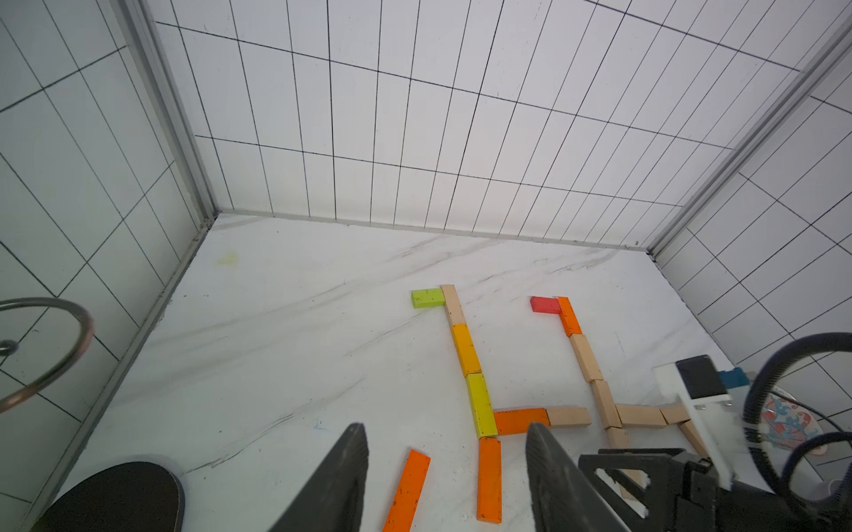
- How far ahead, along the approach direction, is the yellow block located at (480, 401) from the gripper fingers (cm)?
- Approximately 26.2 centimeters.
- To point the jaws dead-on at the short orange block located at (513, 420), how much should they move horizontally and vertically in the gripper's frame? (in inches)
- 4.3 inches to the right, then 12.2 inches down.
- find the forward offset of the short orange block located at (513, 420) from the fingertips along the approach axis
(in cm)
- Approximately 24.6 centimeters.
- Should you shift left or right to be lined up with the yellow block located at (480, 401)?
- Right.
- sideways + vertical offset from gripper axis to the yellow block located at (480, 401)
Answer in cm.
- 6.2 centimeters to the right, then 29.4 centimeters down.
